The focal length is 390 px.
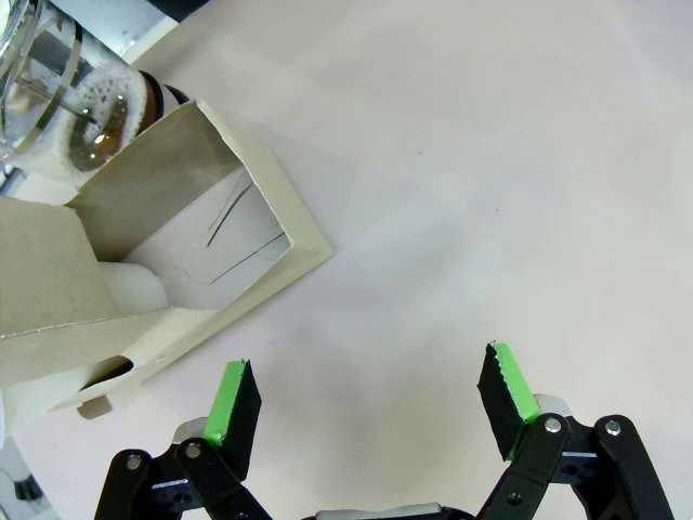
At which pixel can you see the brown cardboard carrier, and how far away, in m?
[162, 271], 0.256 m

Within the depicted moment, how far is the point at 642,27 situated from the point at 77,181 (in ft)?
1.445

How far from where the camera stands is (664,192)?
0.690 ft

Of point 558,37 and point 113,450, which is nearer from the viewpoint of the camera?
point 558,37

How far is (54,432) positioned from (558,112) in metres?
0.489

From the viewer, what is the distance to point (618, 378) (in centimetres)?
21.0

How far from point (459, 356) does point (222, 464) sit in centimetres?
17.4

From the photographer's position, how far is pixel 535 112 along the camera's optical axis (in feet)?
0.744

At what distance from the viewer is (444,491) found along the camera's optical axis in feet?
0.728

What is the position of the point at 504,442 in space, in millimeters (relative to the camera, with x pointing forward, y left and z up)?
(105, -48, -54)

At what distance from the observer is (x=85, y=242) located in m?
0.163

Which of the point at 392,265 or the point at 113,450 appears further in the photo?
the point at 113,450

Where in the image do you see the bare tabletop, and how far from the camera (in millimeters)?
(488, 164), 230 millimeters

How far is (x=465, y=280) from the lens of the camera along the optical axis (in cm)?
22.9

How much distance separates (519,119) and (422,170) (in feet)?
0.249

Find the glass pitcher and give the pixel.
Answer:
(49, 65)

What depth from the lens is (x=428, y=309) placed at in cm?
23.1

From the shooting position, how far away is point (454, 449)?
0.732 feet

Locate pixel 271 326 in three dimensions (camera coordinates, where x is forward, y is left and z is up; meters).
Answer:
(0.243, 0.047, -0.038)

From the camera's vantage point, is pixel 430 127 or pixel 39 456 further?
pixel 39 456
